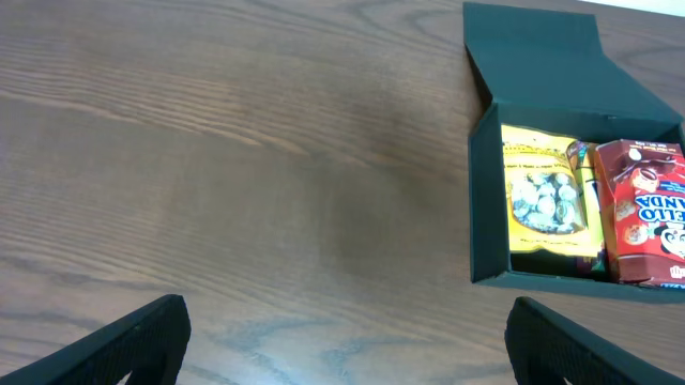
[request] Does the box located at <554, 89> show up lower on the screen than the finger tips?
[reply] No.
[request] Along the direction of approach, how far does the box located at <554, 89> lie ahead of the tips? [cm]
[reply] 34.1 cm forward.
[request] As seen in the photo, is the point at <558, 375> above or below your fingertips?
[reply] In the photo, the point at <558, 375> is below the fingertips.
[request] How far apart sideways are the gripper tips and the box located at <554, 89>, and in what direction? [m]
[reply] My estimate is 0.242 m to the right.
